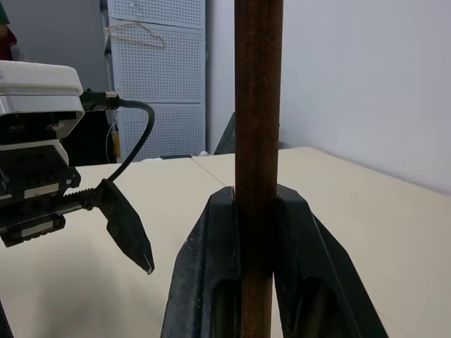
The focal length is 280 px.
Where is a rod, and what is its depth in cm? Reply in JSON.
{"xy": [257, 17], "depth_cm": 6.7}
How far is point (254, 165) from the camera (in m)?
0.075
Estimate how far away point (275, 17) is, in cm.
6.8
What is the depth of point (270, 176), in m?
0.076
